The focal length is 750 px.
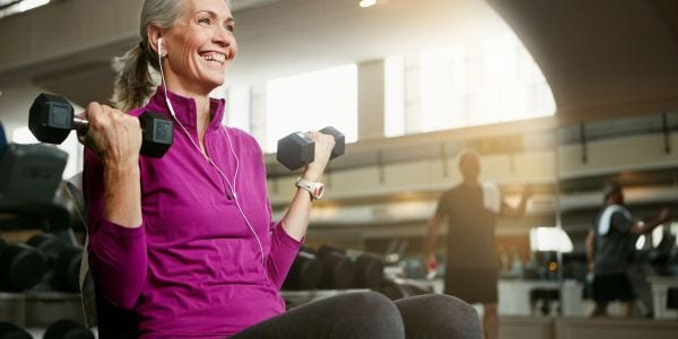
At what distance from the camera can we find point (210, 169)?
42.9 inches

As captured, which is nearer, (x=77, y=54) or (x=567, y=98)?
(x=77, y=54)

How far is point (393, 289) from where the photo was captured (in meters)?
3.63

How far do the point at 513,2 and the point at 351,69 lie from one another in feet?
3.49

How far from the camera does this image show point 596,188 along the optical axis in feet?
15.4

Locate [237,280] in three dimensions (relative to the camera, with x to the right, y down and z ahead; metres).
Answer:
(-0.14, 0.15, 1.03)

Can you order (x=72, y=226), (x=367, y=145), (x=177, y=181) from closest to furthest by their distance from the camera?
(x=177, y=181) < (x=72, y=226) < (x=367, y=145)

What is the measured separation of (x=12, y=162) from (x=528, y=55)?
3157 mm

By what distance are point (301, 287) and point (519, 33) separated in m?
1.71

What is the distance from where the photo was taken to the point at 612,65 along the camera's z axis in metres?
4.14

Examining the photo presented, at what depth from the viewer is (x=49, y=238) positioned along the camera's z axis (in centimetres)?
316

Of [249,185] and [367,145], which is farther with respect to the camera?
[367,145]

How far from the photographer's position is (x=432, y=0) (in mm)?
3904

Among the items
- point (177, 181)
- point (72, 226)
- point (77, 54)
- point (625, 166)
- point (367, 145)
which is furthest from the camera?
point (367, 145)

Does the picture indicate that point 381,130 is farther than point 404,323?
Yes

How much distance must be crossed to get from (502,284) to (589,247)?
2.00ft

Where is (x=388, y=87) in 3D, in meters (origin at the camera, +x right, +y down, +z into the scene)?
(0.33, -0.54, 5.03)

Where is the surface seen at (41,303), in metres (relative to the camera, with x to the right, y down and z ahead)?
(-1.08, 0.49, 2.74)

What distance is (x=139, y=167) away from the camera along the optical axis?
989 mm

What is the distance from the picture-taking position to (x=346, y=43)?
4.07 meters

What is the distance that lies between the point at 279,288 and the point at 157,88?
0.39m

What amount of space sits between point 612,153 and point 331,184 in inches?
87.4

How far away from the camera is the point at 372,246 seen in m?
5.96
